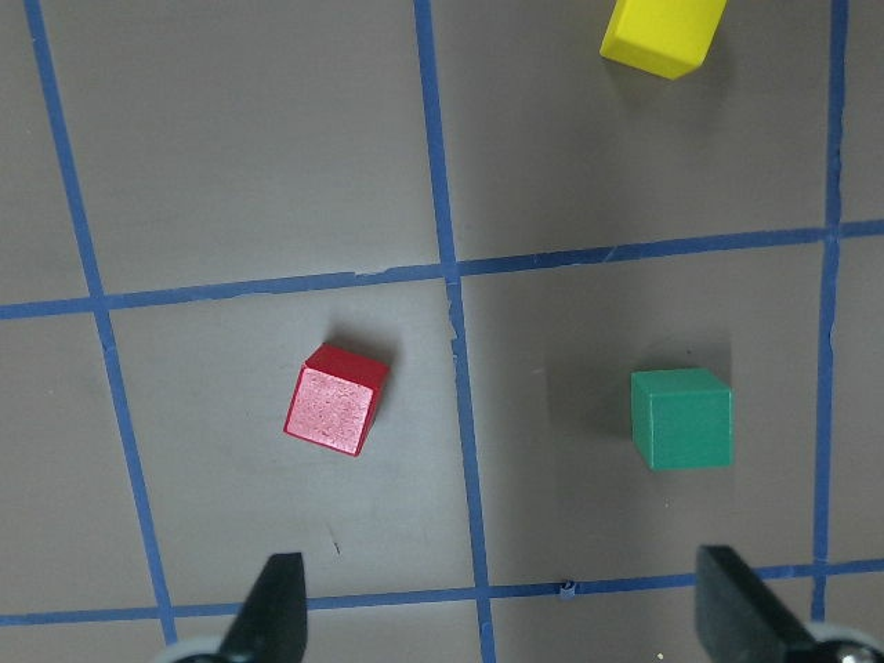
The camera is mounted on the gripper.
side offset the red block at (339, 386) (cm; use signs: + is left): 7.8
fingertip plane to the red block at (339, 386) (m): 0.222
